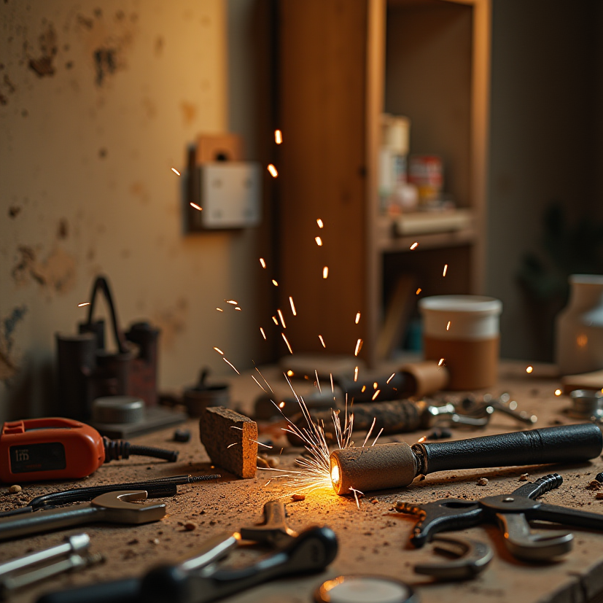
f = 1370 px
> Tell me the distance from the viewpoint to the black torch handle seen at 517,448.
~1.12 m
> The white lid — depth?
~1.44 m
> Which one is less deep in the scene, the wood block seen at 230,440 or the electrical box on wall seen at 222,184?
the wood block
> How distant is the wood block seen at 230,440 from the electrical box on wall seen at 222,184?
~0.44 m
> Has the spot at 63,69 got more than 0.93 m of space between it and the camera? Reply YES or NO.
YES
